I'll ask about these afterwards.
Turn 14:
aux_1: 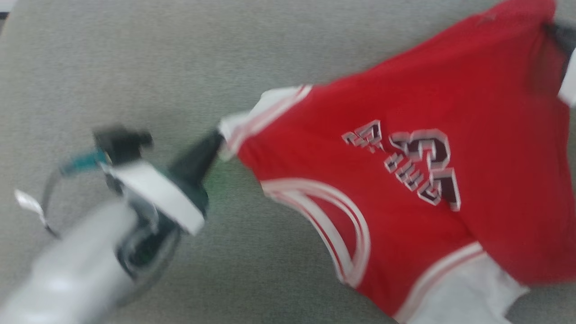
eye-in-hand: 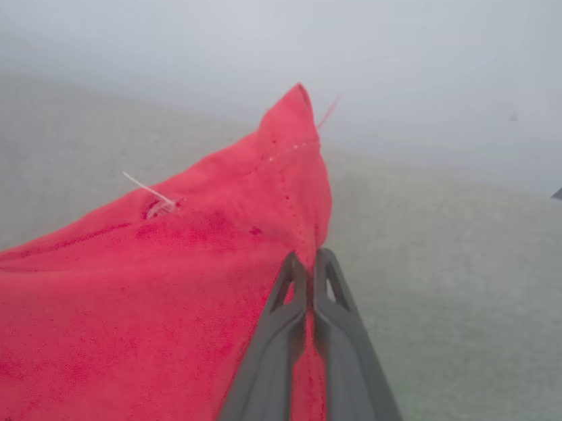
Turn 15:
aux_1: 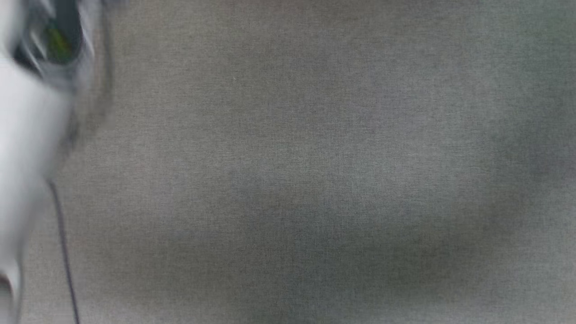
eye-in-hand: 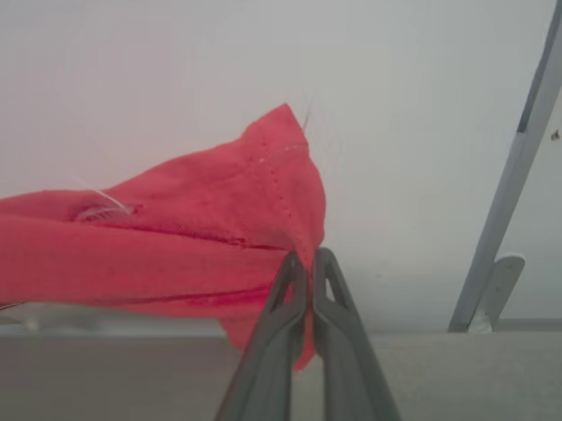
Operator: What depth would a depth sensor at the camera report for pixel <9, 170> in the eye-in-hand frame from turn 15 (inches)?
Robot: 13.1
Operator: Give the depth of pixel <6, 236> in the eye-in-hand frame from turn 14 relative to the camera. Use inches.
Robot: 10.0
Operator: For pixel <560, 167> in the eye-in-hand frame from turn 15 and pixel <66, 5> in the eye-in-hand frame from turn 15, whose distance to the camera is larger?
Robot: pixel <560, 167> in the eye-in-hand frame from turn 15
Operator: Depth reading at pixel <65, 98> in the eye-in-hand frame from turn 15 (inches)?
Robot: 11.5
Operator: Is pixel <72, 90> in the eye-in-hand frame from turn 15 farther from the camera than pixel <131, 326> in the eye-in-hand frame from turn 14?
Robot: Yes.
